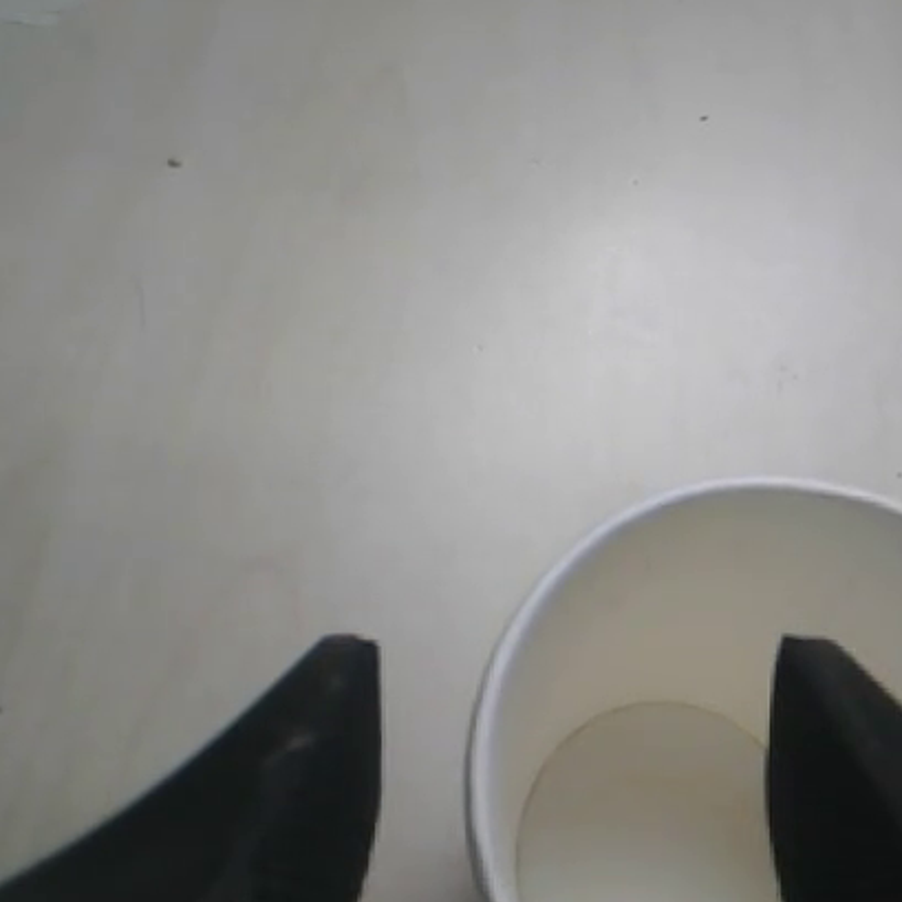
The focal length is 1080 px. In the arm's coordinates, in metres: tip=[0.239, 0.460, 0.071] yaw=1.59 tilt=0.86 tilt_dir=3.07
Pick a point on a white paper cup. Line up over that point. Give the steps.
White paper cup: at (647, 823)
Going straight down, the gripper lands at: (527, 822)
Error right in the image ≈ 0.021 m
Error up in the image ≈ 0.000 m
Image right, in the arm's axes = (cos(yaw), sin(yaw)) = (cos(1.59), sin(1.59)) = (-0.019, 1.000)
Image up, in the arm's axes = (-sin(yaw), cos(yaw)) = (-1.000, -0.019)
Move = error right × image right + error up × image up = 0.021 × (-0.019, 1.000) + 0.000 × (-1.000, -0.019) = (0.000, 0.021) m
Target = tip + move = (0.239, 0.460) + (0.000, 0.021) = (0.239, 0.481) m
Distance to move = √(0.000² + 0.021²) = 0.021 m
Lined up already (within 0.02 m)? 0.021 ≥ 0.02, so no
